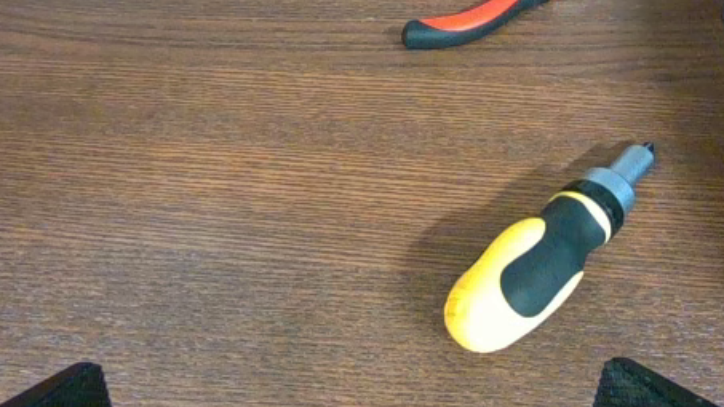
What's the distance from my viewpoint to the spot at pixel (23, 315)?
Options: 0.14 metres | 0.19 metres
0.19 metres

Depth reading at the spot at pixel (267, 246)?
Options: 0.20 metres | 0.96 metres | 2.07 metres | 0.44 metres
0.20 metres

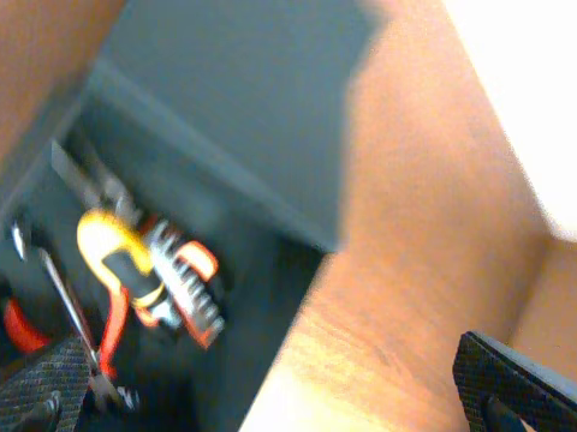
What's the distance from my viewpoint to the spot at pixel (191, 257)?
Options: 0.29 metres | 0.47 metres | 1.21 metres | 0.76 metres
0.29 metres

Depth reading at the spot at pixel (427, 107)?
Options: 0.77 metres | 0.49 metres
0.49 metres

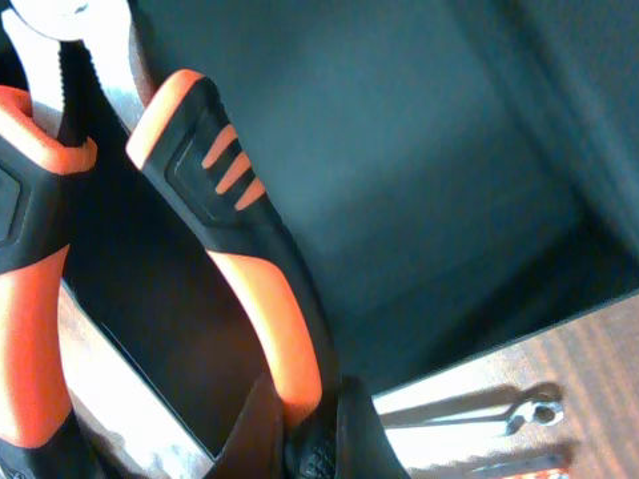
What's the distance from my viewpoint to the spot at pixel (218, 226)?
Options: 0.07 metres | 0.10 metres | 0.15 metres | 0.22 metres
0.07 metres

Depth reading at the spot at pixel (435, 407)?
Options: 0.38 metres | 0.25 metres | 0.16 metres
0.25 metres

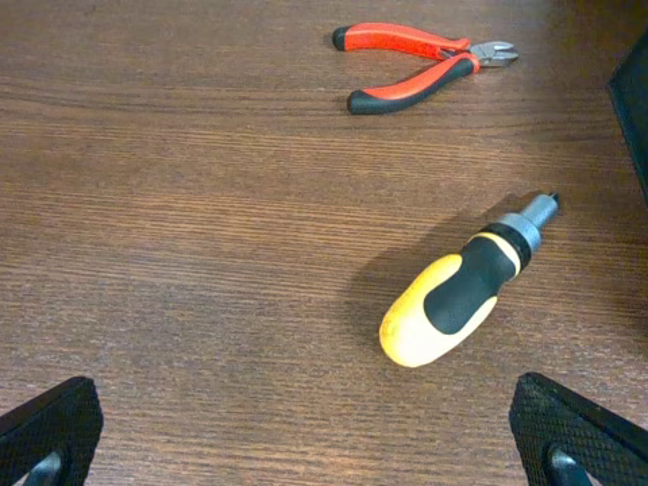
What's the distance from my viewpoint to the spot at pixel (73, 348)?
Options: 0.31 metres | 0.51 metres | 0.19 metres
0.19 metres

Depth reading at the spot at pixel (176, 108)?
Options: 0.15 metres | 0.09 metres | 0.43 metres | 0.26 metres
0.26 metres

